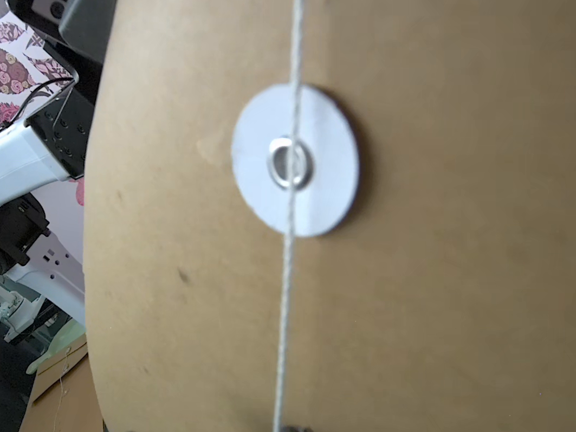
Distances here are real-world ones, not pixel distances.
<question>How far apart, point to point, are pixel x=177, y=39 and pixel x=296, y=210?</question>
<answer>Close to 4.2 centimeters.</answer>
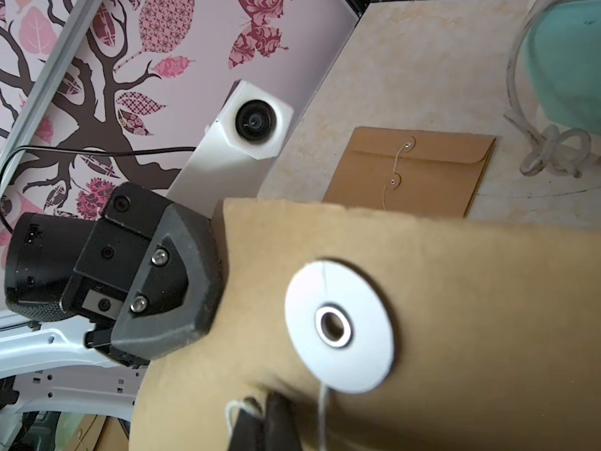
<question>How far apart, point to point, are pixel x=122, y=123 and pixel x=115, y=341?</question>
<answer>Close to 62.5 centimeters.</answer>
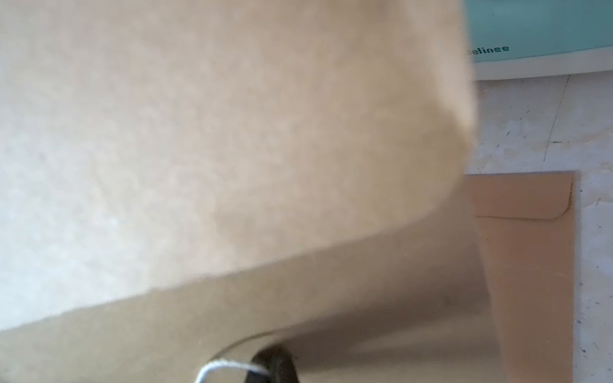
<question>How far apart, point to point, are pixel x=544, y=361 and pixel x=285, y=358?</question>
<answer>Close to 33.7 centimeters.</answer>
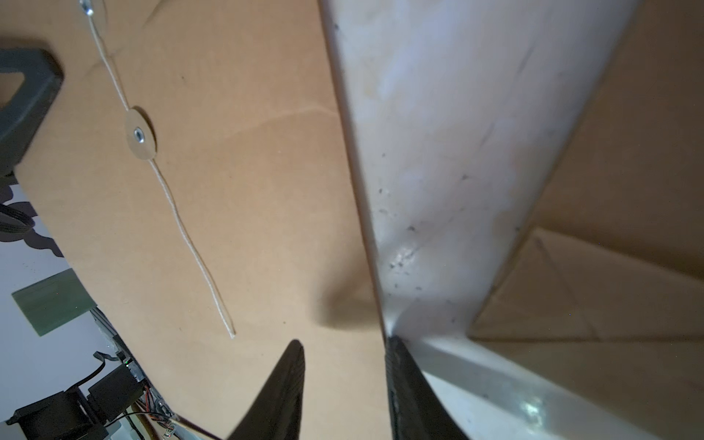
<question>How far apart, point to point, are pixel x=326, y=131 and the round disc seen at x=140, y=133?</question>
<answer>Close to 11.4 centimeters.</answer>
